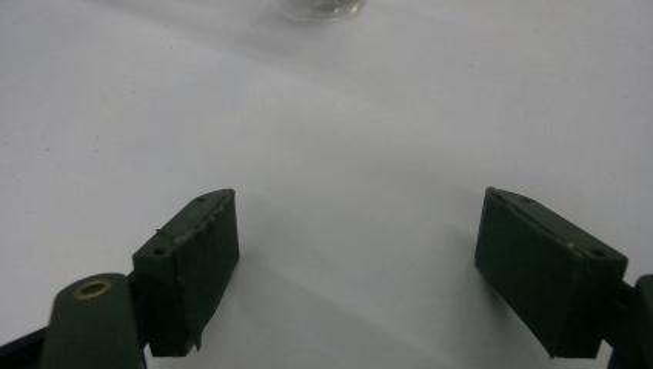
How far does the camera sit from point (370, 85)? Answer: approx. 15.0 cm
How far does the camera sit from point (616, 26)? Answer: approx. 17.1 cm
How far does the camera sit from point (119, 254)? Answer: approx. 11.0 cm
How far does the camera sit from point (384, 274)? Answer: approx. 10.5 cm
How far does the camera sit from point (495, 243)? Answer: approx. 8.3 cm
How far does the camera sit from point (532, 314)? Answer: approx. 7.1 cm
